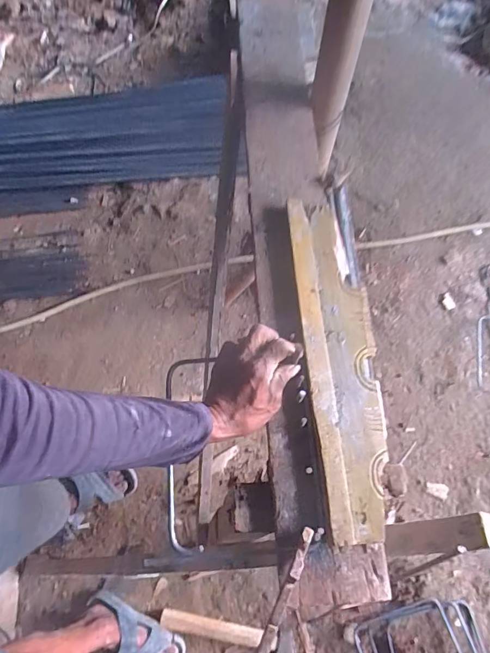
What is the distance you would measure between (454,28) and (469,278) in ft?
4.747

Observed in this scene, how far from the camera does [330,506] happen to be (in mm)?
442

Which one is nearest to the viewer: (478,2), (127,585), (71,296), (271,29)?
(271,29)

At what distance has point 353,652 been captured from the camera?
1.049 metres

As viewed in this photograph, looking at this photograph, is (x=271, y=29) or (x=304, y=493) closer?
(x=304, y=493)

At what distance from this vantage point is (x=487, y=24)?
1961 mm

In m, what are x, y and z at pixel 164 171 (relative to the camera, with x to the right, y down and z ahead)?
(-0.379, -0.730, 1.912)

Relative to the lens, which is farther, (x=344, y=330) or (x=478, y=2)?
(x=478, y=2)

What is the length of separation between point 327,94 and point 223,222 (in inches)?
10.61

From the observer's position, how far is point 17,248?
1782mm

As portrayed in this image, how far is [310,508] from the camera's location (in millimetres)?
450

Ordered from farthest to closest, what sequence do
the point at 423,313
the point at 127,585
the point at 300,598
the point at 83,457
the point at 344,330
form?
the point at 423,313
the point at 127,585
the point at 344,330
the point at 300,598
the point at 83,457

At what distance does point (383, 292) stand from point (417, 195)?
45.0 cm

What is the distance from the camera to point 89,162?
1.943 meters

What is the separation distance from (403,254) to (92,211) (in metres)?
1.356

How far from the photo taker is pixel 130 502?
1217mm

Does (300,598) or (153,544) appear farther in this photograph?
(153,544)

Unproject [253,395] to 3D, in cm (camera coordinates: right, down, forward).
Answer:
(0.9, 7.7, 45.5)

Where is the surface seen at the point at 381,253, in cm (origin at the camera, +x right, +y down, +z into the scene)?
(48.5, -25.9, 144.3)

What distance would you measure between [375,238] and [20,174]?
179.4 cm

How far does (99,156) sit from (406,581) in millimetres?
2019

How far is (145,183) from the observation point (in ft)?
6.165

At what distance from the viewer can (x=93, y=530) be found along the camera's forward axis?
3.957 feet
